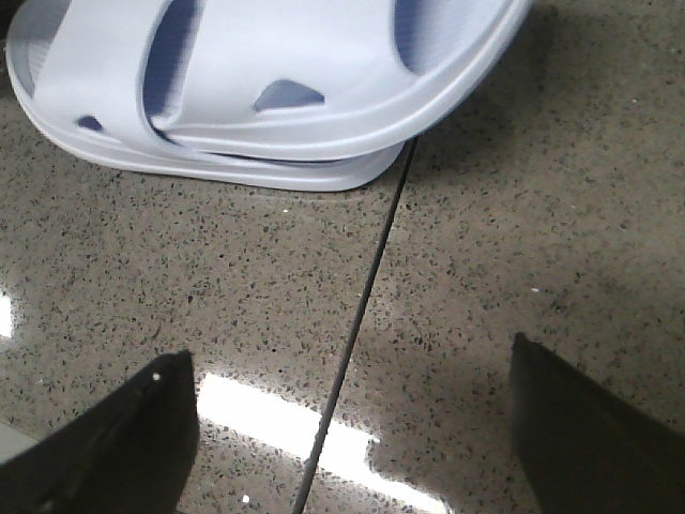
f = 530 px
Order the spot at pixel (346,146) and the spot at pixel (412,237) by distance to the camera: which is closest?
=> The spot at pixel (346,146).
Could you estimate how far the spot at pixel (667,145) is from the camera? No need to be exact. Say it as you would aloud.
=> Twenty-five centimetres.
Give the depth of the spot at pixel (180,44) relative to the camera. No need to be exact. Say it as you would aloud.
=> Twenty-seven centimetres.
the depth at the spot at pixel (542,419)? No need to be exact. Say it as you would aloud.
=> Ten centimetres.
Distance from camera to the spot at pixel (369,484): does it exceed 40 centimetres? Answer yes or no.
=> No.
